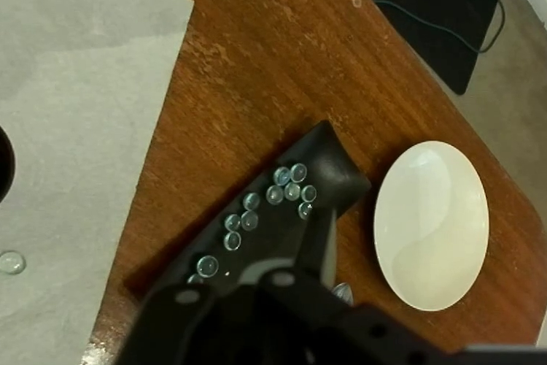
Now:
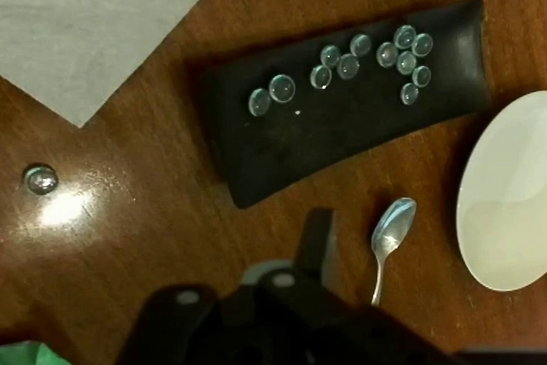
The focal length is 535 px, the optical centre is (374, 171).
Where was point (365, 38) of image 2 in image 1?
[253, 194]
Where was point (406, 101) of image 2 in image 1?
[305, 216]
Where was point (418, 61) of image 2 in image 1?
[301, 185]
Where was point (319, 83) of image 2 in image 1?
[232, 246]
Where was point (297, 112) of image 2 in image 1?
[227, 274]
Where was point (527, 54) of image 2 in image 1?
[386, 123]
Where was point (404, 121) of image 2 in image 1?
[311, 232]
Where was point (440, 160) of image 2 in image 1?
[355, 238]
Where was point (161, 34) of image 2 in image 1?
[103, 280]
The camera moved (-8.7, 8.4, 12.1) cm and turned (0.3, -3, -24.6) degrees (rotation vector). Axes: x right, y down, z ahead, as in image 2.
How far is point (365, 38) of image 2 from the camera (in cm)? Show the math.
In image 1: (253, 194)
Lens distortion: small
With the camera's turn undone = (253, 194) rotated by (-0.3, 3, 24.6) degrees = (282, 150)
Disparity in y = 150 - 38 = 112 px
Pixels from centre = 150 - 171 = -21 px
Depth = (focal length * move down - pixels from centre * move ahead) / disparity = (535 * 8.4 - (-21) * 12.1) / 112 = (4494 - (-254.1)) / 112 = 4748.1 / 112 = 42.4 cm
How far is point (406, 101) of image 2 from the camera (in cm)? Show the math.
In image 1: (305, 216)
Lens distortion: small
With the camera's turn undone = (305, 216) rotated by (-0.3, 3, 24.6) degrees = (319, 192)
Disparity in y = 192 - 101 = 91 px
Pixels from centre = 192 - 171 = 21 px
Depth = (focal length * move down - pixels from centre * move ahead) / disparity = (535 * 8.4 - 21 * 12.1) / 91 = (4494 - 254.1) / 91 = 4239.9 / 91 = 46.6 cm
